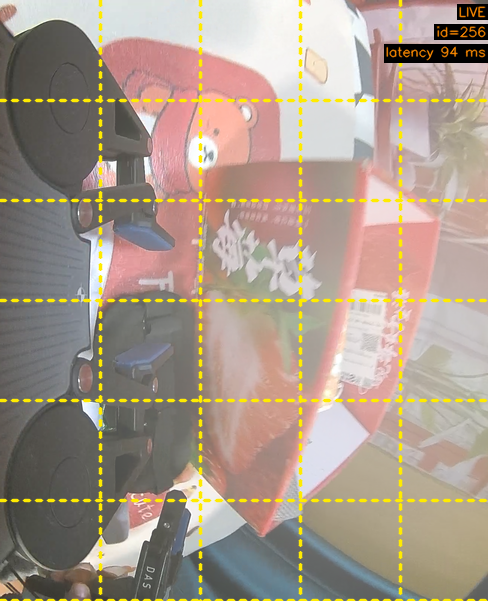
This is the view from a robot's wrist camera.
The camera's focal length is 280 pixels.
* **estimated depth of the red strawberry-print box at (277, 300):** 6.1 inches
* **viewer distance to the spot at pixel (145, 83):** 5.7 inches
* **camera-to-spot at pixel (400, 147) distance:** 16.6 inches
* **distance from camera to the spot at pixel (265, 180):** 6.0 inches
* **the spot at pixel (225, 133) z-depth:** 7.8 inches
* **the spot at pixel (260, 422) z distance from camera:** 6.9 inches
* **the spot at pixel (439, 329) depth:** 17.1 inches
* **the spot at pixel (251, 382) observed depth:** 7.0 inches
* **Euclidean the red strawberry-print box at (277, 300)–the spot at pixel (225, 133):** 5.6 inches
